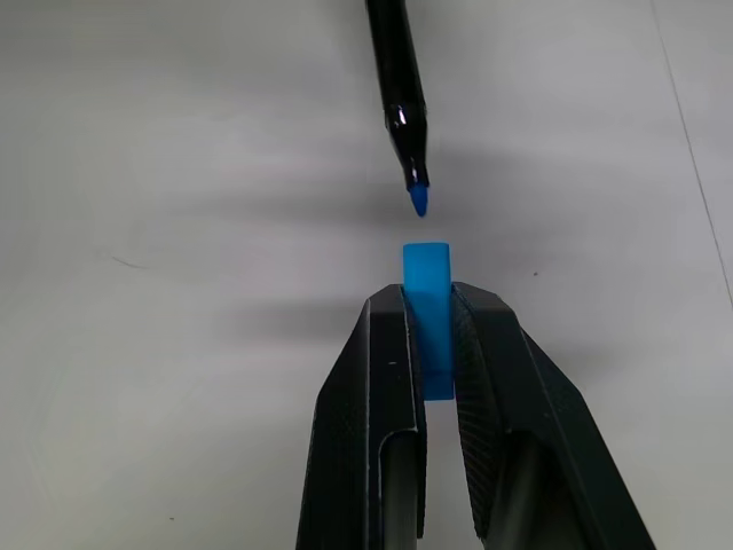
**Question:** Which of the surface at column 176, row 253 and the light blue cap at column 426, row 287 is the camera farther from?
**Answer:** the surface at column 176, row 253

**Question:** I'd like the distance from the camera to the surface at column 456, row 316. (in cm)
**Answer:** 8.8cm

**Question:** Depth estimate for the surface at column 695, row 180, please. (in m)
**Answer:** 0.270m

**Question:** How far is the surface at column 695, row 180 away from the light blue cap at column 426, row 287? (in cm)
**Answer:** 26.5cm

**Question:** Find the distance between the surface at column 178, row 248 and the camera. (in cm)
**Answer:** 16.7cm

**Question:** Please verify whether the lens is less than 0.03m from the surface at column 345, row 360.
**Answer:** no

